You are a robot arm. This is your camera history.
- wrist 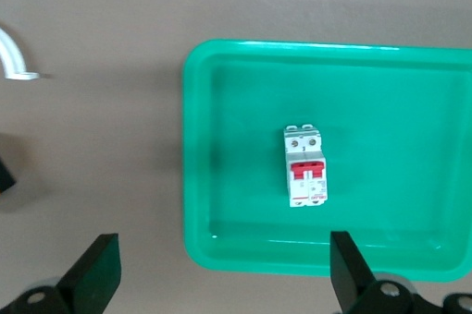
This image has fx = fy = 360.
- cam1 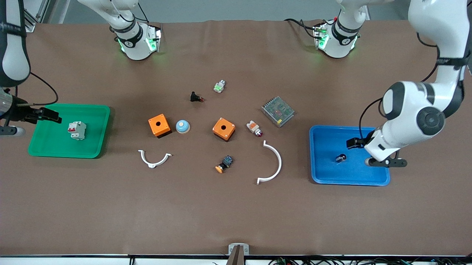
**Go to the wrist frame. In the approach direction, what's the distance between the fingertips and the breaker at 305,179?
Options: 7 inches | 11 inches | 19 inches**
7 inches

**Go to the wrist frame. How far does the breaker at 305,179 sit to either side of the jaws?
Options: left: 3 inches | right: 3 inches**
right: 3 inches

